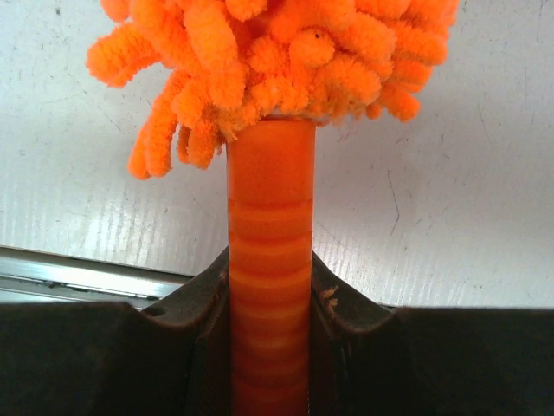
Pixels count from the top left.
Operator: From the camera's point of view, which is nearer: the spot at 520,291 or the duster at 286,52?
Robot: The duster at 286,52.
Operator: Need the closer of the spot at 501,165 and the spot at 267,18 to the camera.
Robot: The spot at 267,18.
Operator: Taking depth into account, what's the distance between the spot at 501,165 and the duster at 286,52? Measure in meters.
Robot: ~0.176 m.
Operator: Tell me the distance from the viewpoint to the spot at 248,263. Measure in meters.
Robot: ~0.093 m.
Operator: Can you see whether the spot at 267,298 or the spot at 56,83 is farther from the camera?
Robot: The spot at 56,83.
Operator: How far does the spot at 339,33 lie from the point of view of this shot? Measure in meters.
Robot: ~0.072 m.
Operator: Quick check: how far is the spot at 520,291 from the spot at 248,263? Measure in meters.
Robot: ~0.202 m.
